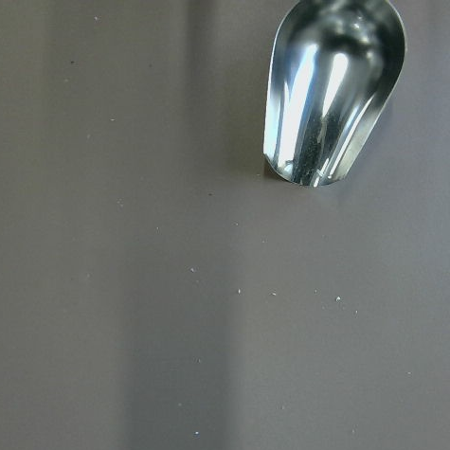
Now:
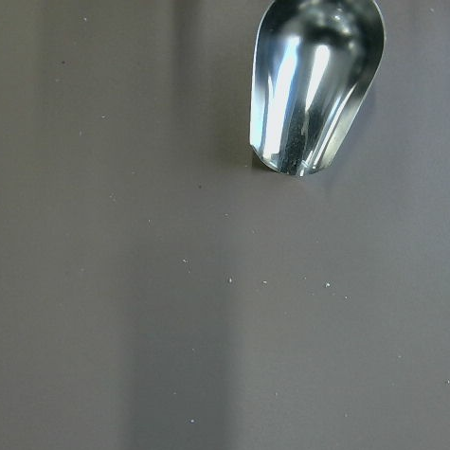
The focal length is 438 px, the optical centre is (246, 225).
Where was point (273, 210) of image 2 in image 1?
[284, 221]
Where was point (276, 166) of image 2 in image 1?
[289, 175]
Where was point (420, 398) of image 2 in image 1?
[429, 416]
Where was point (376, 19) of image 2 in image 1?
[397, 29]
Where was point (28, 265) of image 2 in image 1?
[32, 269]
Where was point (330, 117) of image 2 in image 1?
[346, 128]
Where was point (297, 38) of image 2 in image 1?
[315, 45]
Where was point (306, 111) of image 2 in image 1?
[321, 120]
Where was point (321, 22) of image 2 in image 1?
[340, 30]
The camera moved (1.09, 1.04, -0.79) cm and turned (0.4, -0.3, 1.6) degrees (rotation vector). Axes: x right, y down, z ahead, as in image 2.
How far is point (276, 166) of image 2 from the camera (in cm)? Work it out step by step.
Same point in image 1: (289, 175)
Lens distortion: small
Without the rotation = (289, 175) rotated by (-0.4, 0.3, -1.6) degrees = (290, 177)
Parallax in x = 290 - 276 = 14 px
Pixels from centre = 290 - 246 = 44 px
Depth = (focal length * move right - pixels from centre * move ahead) / parallax = (438 * 1.09 - 44 * (-0.79)) / 14 = (477.42 - (-34.76)) / 14 = 512.18 / 14 = 36.6 cm
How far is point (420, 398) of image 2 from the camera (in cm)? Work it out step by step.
Same point in image 1: (429, 416)
Lens distortion: small
Without the rotation = (429, 416) rotated by (-0.4, 0.3, -1.6) degrees = (438, 415)
Parallax in x = 438 - 420 = 18 px
Pixels from centre = 438 - 246 = 192 px
Depth = (focal length * move right - pixels from centre * move ahead) / parallax = (438 * 1.09 - 192 * (-0.79)) / 18 = (477.42 - (-151.68)) / 18 = 629.1 / 18 = 35.0 cm
